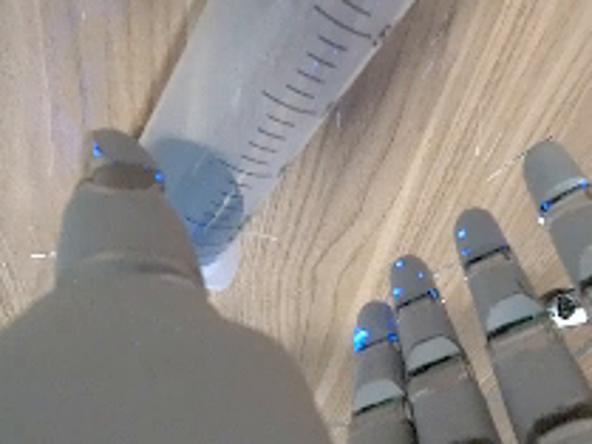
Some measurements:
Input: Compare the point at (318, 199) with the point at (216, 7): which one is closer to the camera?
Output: point at (216, 7)
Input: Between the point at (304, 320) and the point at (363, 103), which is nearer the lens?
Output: point at (363, 103)
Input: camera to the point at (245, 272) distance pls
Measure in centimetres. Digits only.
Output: 35.7
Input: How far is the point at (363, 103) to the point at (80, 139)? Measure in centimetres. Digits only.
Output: 11.2
